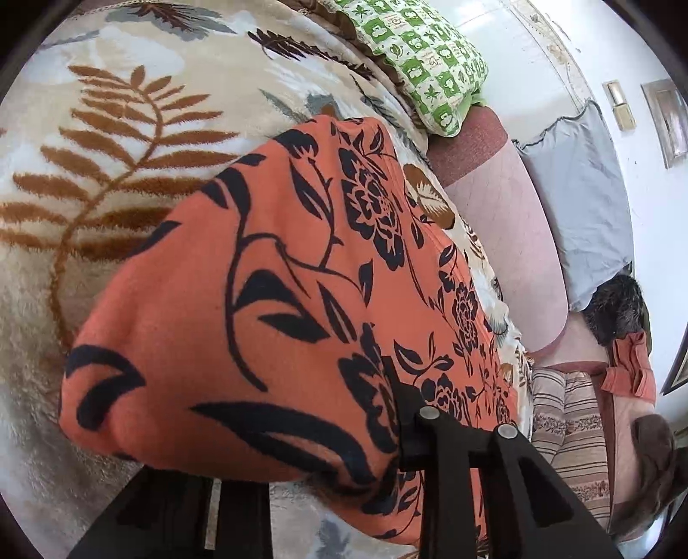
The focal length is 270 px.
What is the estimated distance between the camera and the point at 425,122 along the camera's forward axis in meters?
0.364

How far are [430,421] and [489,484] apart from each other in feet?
0.099

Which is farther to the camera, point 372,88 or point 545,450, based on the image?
point 545,450

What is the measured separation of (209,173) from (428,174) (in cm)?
39.1

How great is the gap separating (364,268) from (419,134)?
1.377 ft

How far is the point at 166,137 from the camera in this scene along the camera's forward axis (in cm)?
9.1

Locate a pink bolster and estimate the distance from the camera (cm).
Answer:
(516,241), 52.3 cm

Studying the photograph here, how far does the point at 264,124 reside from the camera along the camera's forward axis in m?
0.147

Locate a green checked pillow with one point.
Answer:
[430,65]

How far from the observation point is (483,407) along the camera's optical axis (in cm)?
23.5

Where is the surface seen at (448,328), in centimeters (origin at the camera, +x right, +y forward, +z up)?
(8.6, 20.2, -2.7)

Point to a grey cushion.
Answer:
[576,207]

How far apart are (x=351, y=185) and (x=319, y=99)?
0.157 m

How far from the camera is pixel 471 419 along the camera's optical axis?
200 millimetres

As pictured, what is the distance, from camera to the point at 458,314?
0.776 ft

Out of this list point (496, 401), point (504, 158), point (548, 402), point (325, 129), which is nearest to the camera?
point (325, 129)

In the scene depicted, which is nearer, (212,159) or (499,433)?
(499,433)

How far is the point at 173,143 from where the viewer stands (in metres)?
0.094

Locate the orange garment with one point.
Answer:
[267,310]

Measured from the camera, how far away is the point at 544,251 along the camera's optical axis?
54.0 cm

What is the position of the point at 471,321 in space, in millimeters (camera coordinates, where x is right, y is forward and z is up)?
(141, 266, -28)

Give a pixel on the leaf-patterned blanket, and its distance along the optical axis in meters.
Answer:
(129, 181), 0.073 meters
